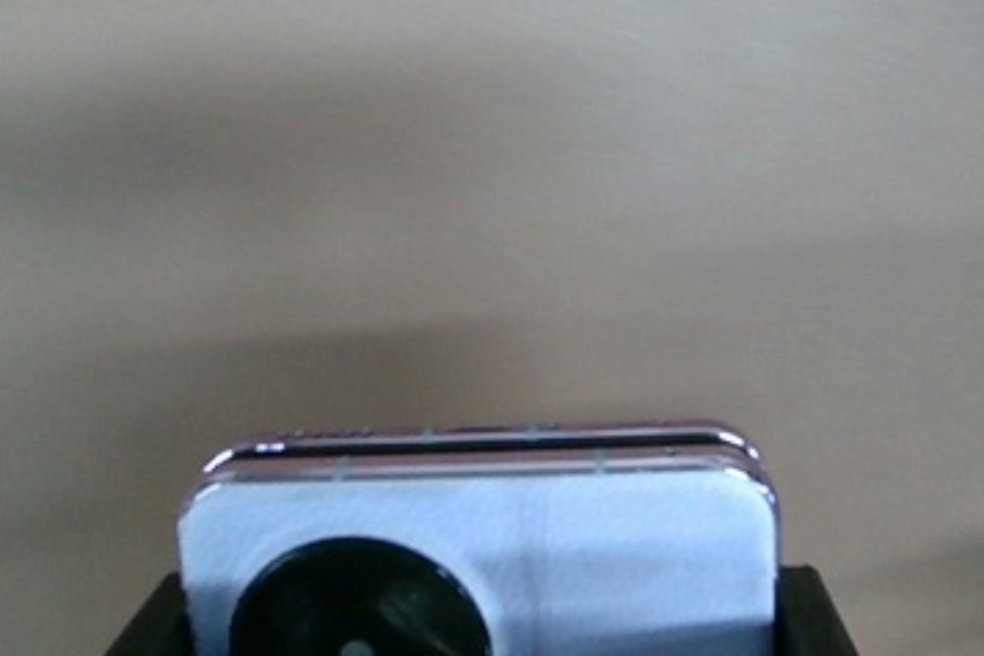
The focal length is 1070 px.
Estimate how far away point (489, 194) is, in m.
0.236
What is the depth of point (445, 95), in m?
0.231
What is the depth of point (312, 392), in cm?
24.0
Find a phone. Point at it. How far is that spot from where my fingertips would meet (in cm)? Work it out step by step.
Where the fingertips would meet: pixel (493, 599), depth ≈ 16.4 cm
Phone: pixel (486, 640), depth ≈ 12.6 cm
Ahead = object depth − fingertip depth = 12.6 − 16.4 = -3.8 cm
Right of the fingertips ≈ 0.2 cm
Down from the fingertips ≈ -0.9 cm
Total distance = √(ahead² + right² + down²) = √((-3.8)² + 0.2² + (-0.9)²) = 3.9 cm
